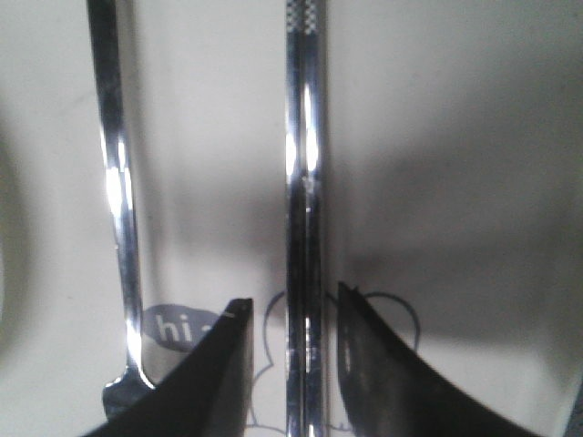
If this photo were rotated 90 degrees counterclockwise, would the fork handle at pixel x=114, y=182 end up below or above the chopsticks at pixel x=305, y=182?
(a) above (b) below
(b)
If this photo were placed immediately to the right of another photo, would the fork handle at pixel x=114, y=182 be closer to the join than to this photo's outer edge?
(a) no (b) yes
(b)
